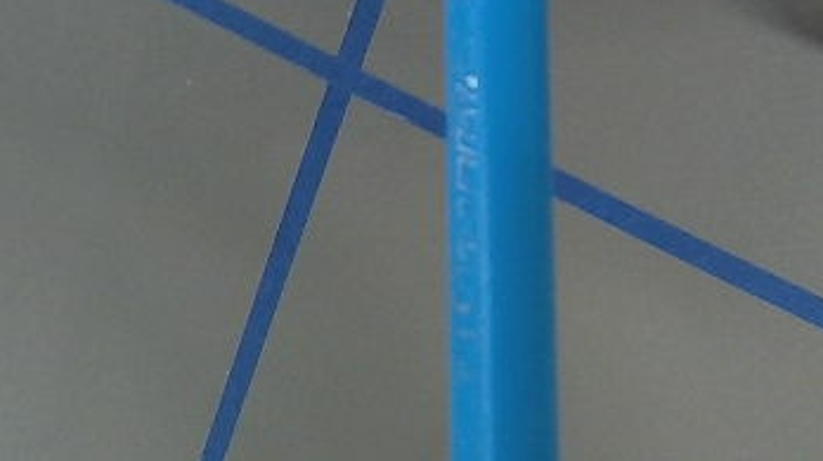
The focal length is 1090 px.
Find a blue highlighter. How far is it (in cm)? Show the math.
Position in the image: (507, 218)
Endpoints: (449, 277), (553, 276)
Size in pixels = √((553 - 449)² + (277 - 276)²) = 104 px
Real size ≈ 1.5 cm
Depth = focal length × real size / size in pixels = 1090 × 1.5 / 104 = 15.7 cm
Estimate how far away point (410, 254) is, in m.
0.414
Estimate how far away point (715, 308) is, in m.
0.375
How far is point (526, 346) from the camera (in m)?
0.149
